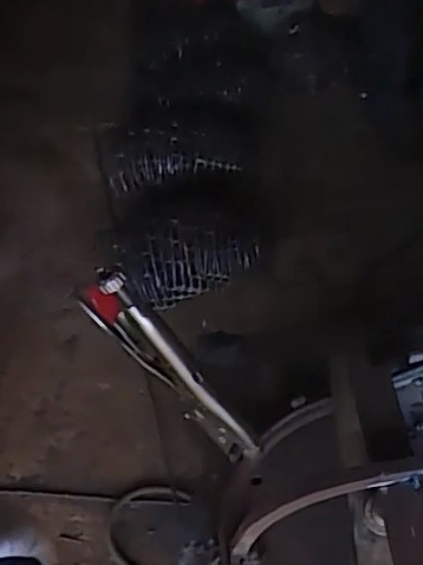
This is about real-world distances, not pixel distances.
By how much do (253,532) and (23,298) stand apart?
145.9 centimetres

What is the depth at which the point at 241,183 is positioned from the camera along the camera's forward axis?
6.409 feet

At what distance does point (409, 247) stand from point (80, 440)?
100.3 cm

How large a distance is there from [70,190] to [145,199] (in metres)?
0.214

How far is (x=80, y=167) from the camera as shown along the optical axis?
1965 millimetres

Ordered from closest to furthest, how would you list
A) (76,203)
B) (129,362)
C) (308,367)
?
1. (308,367)
2. (129,362)
3. (76,203)

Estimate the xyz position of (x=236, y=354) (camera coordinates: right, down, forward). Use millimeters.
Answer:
(21, 58, 535)

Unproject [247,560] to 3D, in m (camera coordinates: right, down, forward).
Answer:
(0.024, 0.182, 0.422)

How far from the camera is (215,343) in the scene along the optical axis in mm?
540

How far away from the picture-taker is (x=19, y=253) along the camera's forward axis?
1877 mm

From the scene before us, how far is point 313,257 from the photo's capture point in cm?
183.0

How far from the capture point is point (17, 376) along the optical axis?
160.4 cm

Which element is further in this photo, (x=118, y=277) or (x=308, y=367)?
(x=308, y=367)

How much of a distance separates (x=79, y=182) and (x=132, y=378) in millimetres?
694

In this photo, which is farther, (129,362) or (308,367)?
(129,362)

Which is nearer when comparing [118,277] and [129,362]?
[118,277]

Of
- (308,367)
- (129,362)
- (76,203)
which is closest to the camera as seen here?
(308,367)

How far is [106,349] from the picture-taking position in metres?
1.569

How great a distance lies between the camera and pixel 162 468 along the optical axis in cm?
137.4

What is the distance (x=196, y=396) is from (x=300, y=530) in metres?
0.124

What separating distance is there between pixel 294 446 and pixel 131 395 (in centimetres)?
104.1

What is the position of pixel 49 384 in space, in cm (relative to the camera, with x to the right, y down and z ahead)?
(-37.0, 23.9, 156.8)

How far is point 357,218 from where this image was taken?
1837 mm
